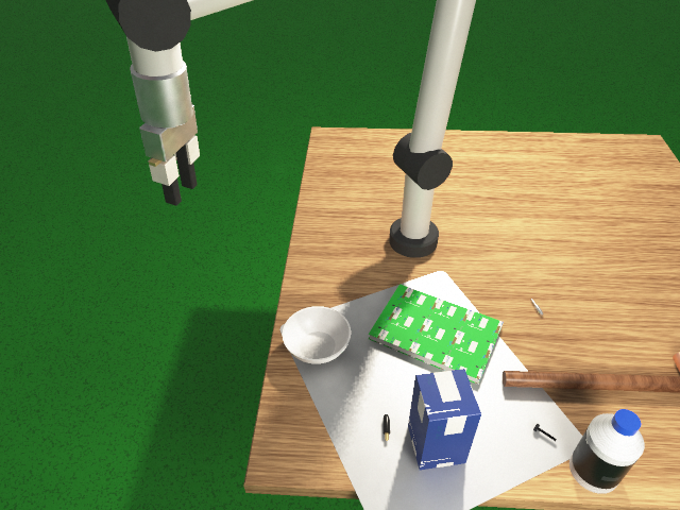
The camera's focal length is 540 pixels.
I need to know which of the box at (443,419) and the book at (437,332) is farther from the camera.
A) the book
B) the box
A) the book
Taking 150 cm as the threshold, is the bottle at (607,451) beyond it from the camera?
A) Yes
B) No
B) No
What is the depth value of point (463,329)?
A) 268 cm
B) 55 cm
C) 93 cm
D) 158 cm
C) 93 cm
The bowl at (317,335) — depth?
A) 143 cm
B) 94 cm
B) 94 cm
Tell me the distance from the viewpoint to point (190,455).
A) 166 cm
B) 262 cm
A) 166 cm
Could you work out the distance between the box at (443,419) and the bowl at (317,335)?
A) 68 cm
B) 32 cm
B) 32 cm
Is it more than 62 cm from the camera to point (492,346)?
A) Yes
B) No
A) Yes
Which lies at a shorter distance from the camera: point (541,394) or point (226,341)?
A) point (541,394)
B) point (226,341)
A) point (541,394)
